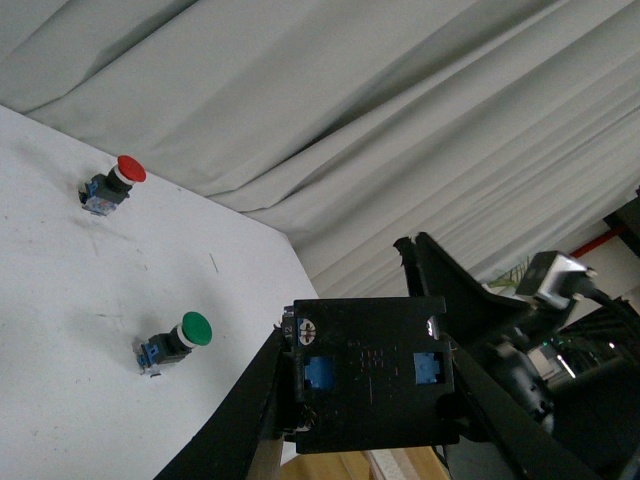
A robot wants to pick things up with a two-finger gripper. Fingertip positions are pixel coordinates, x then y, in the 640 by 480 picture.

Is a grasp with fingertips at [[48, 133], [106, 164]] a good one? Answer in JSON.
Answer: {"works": false, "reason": "finger_hits_object"}

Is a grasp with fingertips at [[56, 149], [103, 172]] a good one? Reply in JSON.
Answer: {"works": false, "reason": "finger_hits_object"}

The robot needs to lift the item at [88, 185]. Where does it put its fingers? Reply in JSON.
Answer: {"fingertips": [[95, 172], [136, 192]]}

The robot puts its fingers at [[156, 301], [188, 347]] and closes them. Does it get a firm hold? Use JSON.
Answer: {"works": false, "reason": "finger_hits_object"}

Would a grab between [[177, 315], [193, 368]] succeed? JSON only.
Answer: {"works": true}

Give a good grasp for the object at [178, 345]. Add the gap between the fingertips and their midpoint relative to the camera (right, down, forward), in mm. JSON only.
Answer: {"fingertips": [[162, 317], [194, 364]], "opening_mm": 59, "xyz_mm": [-148, 100, 415]}

